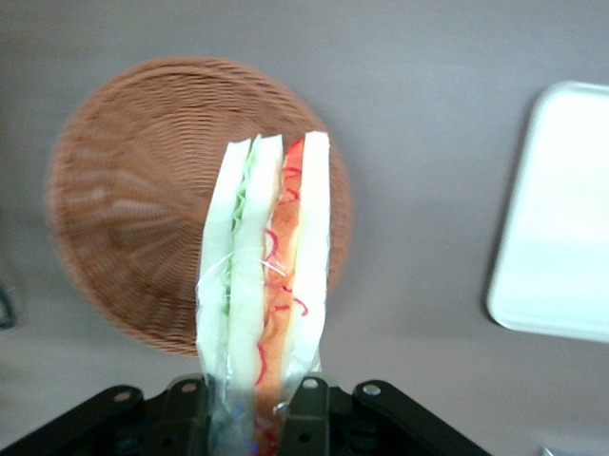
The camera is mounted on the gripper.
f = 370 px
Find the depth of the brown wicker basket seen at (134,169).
0.387 m or so.
